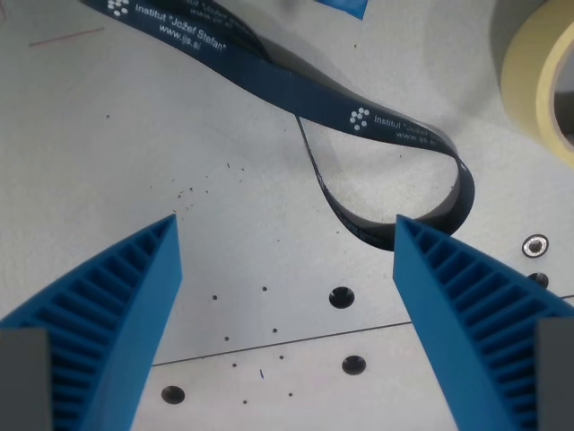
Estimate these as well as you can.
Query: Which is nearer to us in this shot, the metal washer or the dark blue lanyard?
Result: the dark blue lanyard
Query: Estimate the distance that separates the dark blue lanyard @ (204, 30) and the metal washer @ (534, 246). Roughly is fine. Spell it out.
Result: two hundred fifty-five millimetres
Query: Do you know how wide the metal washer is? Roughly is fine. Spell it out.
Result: eighteen millimetres
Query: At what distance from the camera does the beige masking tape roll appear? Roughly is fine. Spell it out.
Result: two hundred eighty-one millimetres
